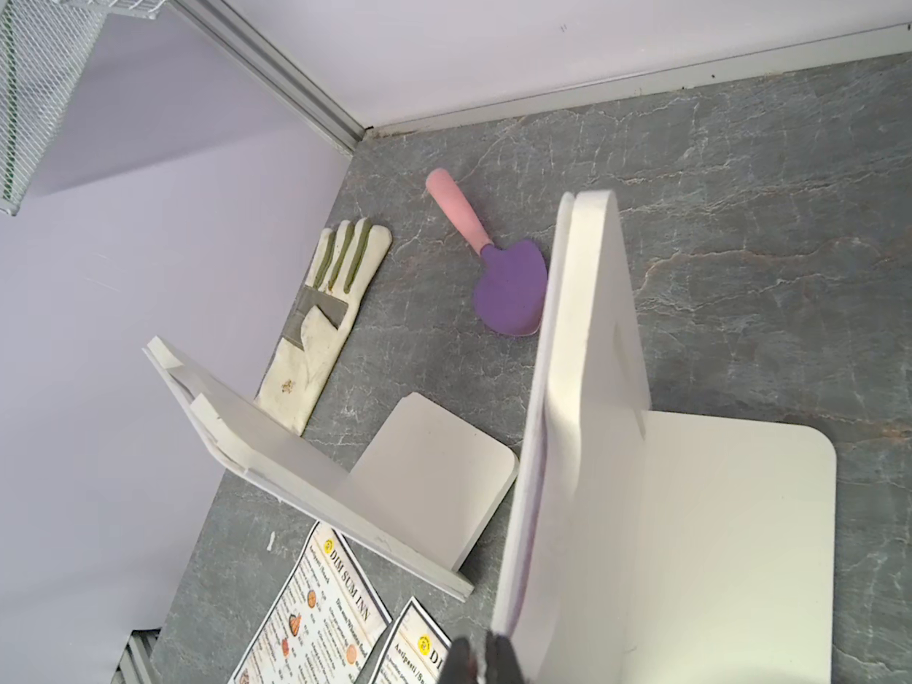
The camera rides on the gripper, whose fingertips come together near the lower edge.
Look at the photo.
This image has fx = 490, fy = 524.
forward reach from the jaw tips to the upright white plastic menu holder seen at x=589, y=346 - 52 mm
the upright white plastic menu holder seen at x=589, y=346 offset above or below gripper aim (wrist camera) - Up by 43 mm
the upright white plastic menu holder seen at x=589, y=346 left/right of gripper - Right
